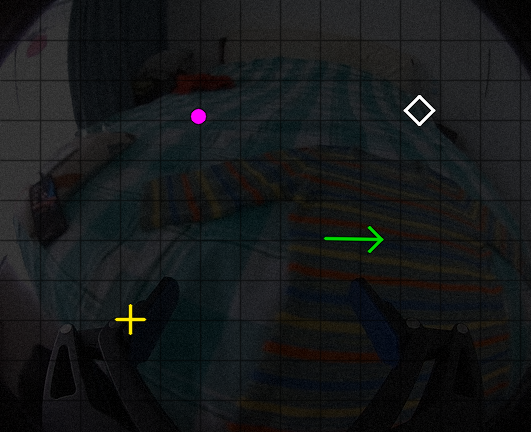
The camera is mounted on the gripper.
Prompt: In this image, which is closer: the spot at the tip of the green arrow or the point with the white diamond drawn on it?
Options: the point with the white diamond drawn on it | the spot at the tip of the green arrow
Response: the spot at the tip of the green arrow

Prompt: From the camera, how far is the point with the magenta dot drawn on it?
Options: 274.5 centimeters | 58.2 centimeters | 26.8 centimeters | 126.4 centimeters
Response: 58.2 centimeters

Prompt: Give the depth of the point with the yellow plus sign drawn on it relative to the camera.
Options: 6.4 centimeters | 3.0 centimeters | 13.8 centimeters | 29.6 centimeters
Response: 6.4 centimeters

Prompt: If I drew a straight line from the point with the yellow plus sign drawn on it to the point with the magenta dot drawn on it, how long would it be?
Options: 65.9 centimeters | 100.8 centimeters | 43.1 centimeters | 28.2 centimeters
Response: 65.9 centimeters

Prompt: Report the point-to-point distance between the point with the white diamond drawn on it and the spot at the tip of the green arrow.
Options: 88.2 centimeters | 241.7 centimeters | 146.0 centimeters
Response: 146.0 centimeters

